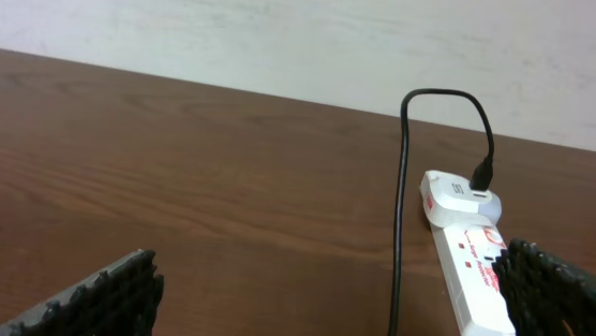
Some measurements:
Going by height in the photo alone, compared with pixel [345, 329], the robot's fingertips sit higher.
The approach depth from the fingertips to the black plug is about 23 cm.
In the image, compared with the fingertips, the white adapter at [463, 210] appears higher.
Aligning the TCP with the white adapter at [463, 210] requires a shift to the right.
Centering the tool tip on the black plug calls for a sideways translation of 16 cm right.
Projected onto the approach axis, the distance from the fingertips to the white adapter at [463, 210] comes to 20 cm.
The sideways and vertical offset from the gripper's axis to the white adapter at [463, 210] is 14 cm right and 12 cm down.
